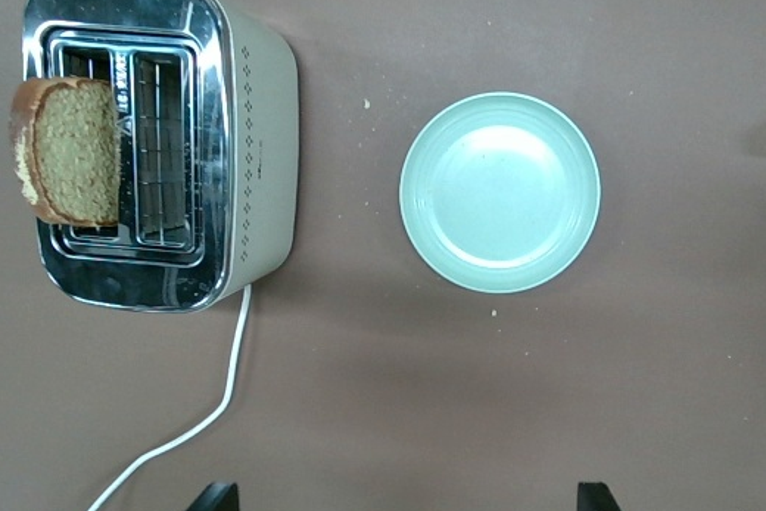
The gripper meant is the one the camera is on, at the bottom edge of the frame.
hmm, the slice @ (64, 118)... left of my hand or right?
left
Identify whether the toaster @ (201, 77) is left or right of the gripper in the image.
left
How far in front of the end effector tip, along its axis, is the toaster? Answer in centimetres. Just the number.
25.7
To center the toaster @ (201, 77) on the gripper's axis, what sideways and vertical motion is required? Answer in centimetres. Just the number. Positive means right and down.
-16.5, -18.4
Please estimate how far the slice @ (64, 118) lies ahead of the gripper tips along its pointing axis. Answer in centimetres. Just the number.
24.2
